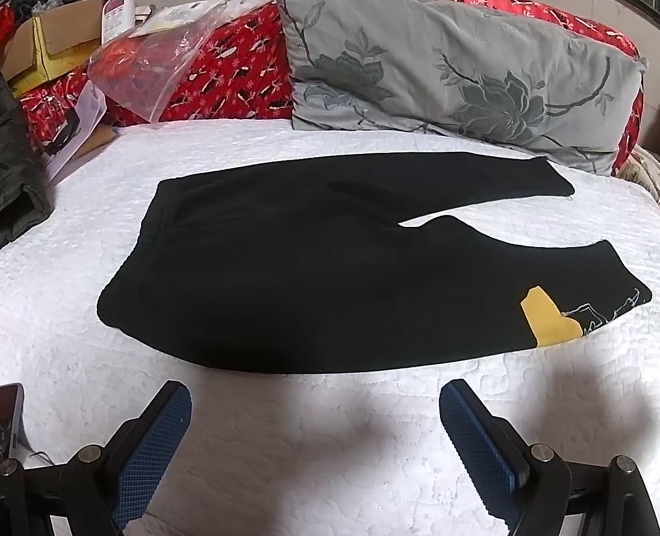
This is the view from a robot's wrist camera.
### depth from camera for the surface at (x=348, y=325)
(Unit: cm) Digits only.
28.2

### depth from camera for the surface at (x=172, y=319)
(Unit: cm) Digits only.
27.5

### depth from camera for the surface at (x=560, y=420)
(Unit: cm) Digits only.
21.2

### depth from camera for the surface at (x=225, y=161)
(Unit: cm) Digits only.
50.2

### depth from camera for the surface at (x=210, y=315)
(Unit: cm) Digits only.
27.9

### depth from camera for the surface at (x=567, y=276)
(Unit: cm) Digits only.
31.3

